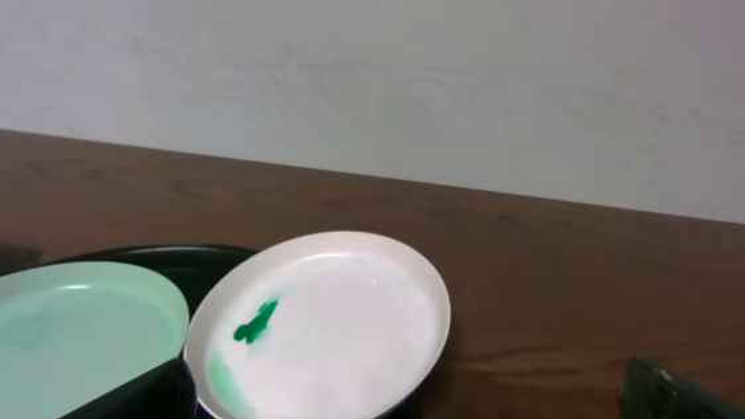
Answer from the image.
the white plate seen at (345, 292) depth along approach from fingertips	22.2 centimetres
the white plate seen at (345, 292) left/right from fingers	left by 4.4 centimetres
gripper lateral delta to the bright plate seen at (82, 322)	left by 24.1 centimetres
the bright plate seen at (82, 322) approach depth from the jaw tips	19.4 centimetres
